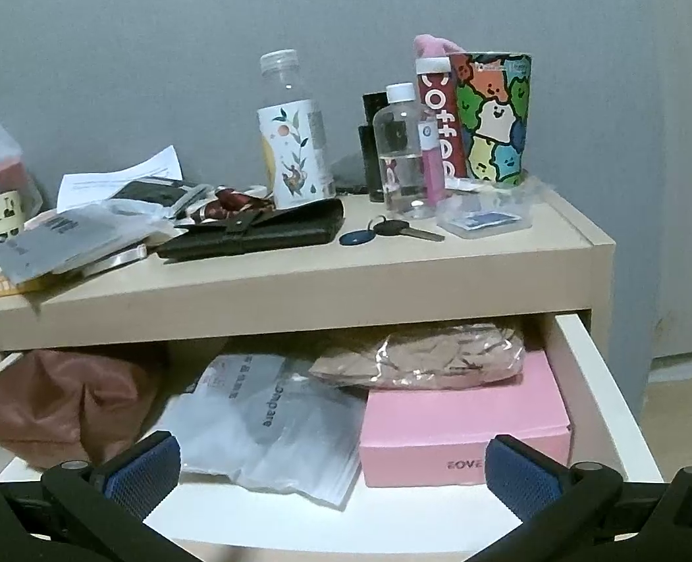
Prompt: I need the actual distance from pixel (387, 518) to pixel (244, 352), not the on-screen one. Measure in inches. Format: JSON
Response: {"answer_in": 7.2}

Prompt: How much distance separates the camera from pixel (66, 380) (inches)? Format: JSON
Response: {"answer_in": 15.5}

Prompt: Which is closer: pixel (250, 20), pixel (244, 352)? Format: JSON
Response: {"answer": "pixel (244, 352)"}

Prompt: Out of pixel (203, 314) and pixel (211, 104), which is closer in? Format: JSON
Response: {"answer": "pixel (203, 314)"}

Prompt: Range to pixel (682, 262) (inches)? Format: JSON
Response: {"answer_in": 32.5}

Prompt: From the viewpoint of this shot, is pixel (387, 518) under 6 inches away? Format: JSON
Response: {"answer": false}

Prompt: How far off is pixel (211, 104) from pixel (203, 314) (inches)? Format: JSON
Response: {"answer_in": 18.1}

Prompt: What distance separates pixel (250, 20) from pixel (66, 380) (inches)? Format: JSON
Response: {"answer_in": 21.8}

